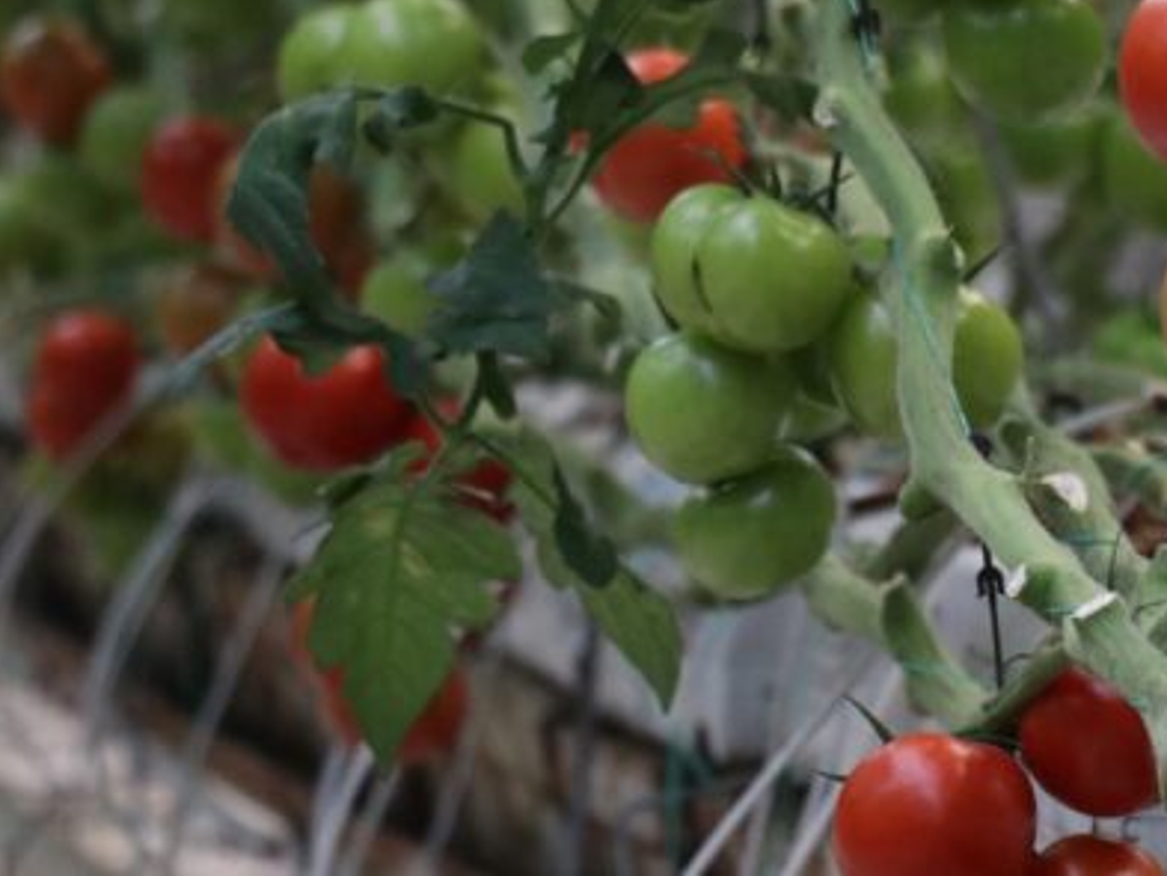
**Question:** Can you estimate how wide the green leaf at pixel (x=399, y=598) actually is?
(1) 0.05 m
(2) 0.07 m
(3) 0.10 m
(4) 0.14 m
**Answer:** 2

**Question:** What's the physical length of the green leaf at pixel (x=399, y=598)?
(1) 0.07 m
(2) 0.19 m
(3) 0.13 m
(4) 0.09 m
**Answer:** 4

